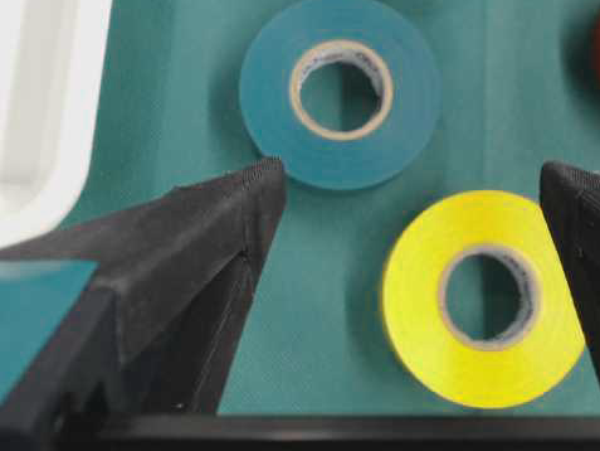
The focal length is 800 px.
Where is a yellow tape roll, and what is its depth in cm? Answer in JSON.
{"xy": [507, 371], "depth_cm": 27.2}
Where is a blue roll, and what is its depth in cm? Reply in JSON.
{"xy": [328, 29], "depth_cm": 29.1}
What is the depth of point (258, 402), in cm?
27.8
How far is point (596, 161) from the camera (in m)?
0.311
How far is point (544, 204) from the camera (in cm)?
16.3
